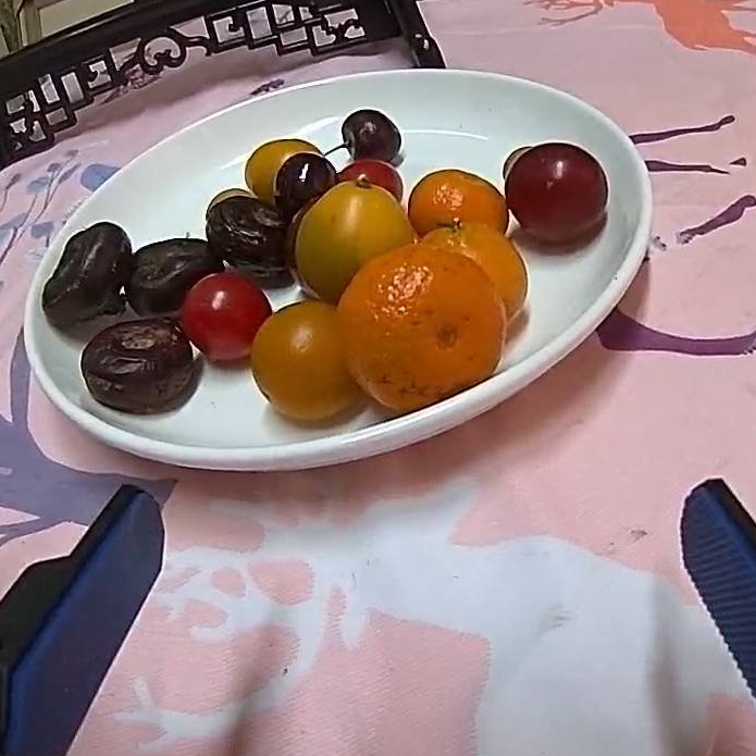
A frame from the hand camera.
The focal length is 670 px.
Operator: In this photo, would you say the white oval plate near (457, 116) is down or up from the orange near (421, 313)?
Robot: up
Operator: Does the orange near (421, 313) span less than 10 centimeters in width? (yes/no)
Robot: yes
Operator: With the white oval plate near (457, 116) as the destination, does the orange near (421, 313) travel closer to the camera or farther from the camera?
Robot: farther
